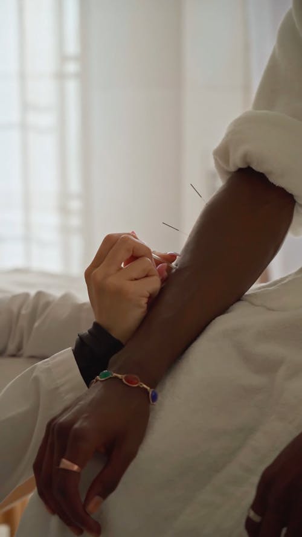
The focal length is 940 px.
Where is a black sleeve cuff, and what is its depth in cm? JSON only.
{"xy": [95, 351], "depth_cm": 102.2}
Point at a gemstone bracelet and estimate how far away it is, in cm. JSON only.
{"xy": [127, 381], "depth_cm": 94.4}
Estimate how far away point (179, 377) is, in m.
0.960
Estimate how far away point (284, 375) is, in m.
0.937
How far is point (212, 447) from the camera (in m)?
0.921
